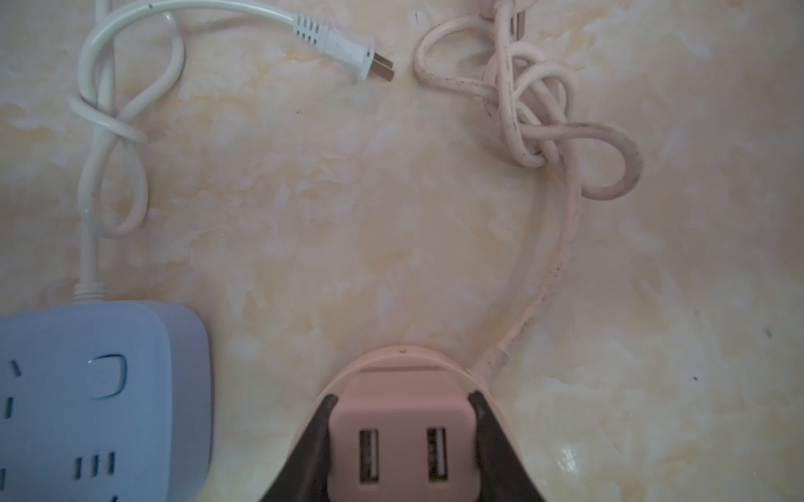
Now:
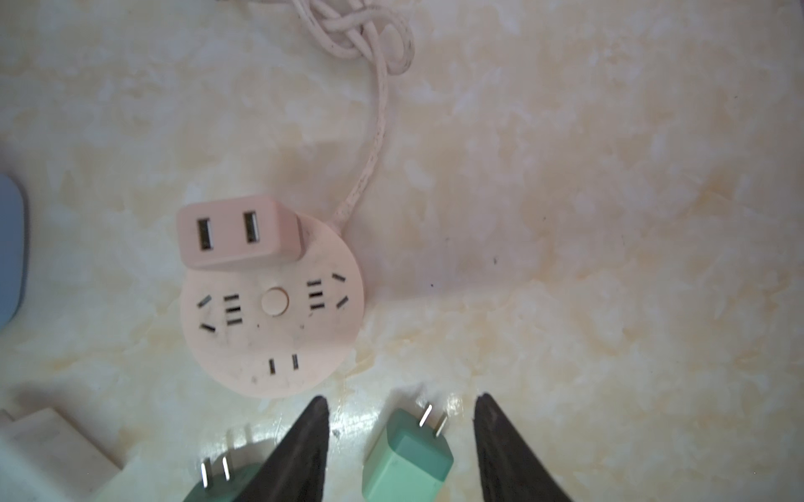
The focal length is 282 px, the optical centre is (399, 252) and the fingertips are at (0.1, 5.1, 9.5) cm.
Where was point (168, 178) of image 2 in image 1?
[357, 285]
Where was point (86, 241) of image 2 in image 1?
[274, 375]
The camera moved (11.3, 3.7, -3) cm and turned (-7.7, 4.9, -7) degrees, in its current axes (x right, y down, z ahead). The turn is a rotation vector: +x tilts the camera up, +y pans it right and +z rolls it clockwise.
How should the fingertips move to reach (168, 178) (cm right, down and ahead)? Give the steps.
Match in image 1: (357, 285)
Lens distortion: small
Corrected for the turn = (357, 285) rotated by (7.7, -4.9, 7) degrees = (331, 240)
Disparity in x = 331 - 168 = 163 px
Pixels from centre = 331 - 399 = -68 px
Depth = (focal length * move right - pixels from centre * move ahead) / disparity = (282 * 11.3 - (-68) * (-3)) / 163 = (3186.6 - 204) / 163 = 2982.6 / 163 = 18.3 cm
Right of the camera ≈ -15.0 cm
Down from the camera ≈ -4.5 cm
From the fingertips = (right, down, depth) - fingertips = (-15.0, -4.5, 18.3) - (0.1, 5.1, 9.5) = (-15.1, -9.6, 8.8) cm
Between the fingers? no
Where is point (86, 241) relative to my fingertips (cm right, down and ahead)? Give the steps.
Match in image 1: (274, 375)
Lens distortion: small
Corrected for the turn = (274, 375) rotated by (7.7, -4.9, 7) degrees = (238, 319)
Disparity in x = 238 - 86 = 152 px
Pixels from centre = 238 - 399 = -161 px
Depth = (focal length * move right - pixels from centre * move ahead) / disparity = (282 * 11.3 - (-161) * (-3)) / 152 = (3186.6 - 483) / 152 = 2703.6 / 152 = 17.8 cm
Right of the camera = (x - centre x) * depth / focal length = (86 - 399) * 17.8 / 282 = -19.8 cm
Down from the camera = (y - centre y) * depth / focal length = (241 - 252) * 17.8 / 282 = -0.7 cm
From the fingertips = (right, down, depth) - fingertips = (-19.8, -0.7, 17.8) - (0.1, 5.1, 9.5) = (-19.9, -5.8, 8.3) cm
Between the fingers? no
